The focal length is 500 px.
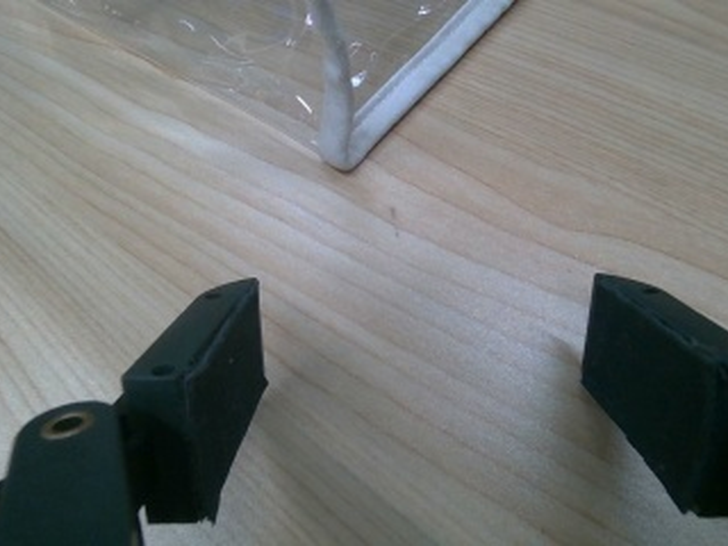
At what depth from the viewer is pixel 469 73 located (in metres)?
0.172

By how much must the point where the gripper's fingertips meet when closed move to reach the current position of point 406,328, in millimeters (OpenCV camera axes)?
(-2, 8, 19)

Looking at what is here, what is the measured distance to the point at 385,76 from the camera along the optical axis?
0.173m

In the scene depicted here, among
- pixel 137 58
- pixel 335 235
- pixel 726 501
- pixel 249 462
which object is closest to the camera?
pixel 726 501

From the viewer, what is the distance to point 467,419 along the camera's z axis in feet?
0.389

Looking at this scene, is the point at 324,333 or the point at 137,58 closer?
the point at 324,333

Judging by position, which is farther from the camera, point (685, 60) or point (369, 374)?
point (685, 60)

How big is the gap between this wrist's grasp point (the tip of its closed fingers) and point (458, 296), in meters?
0.025

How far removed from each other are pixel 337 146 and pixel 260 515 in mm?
101

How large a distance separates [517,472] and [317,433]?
0.155 ft

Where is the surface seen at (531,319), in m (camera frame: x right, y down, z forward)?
(0.043, 0.012, 0.125)

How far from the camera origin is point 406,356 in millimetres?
126

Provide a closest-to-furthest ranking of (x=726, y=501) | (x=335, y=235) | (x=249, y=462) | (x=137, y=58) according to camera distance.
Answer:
(x=726, y=501) < (x=249, y=462) < (x=335, y=235) < (x=137, y=58)

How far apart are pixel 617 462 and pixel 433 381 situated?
4.5 centimetres

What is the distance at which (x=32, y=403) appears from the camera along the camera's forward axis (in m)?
0.128

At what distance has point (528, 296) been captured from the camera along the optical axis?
0.127m

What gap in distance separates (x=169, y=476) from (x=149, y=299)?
8.4 cm

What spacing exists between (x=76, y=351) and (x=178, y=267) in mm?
34

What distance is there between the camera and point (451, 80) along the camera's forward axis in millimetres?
171

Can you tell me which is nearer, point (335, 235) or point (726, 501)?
point (726, 501)

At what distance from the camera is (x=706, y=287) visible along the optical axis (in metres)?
0.121

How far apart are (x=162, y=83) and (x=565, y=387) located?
0.170 metres

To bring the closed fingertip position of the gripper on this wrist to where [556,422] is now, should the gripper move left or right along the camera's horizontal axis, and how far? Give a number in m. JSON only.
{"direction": "right", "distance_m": 0.032}

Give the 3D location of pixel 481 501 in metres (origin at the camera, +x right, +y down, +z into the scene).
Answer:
(0.026, 0.051, 0.109)

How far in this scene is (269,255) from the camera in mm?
144

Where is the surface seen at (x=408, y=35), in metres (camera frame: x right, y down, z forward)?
(0.017, -0.089, 0.184)

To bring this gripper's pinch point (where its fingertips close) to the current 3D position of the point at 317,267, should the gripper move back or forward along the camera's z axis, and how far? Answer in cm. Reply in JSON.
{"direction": "forward", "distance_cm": 2.9}
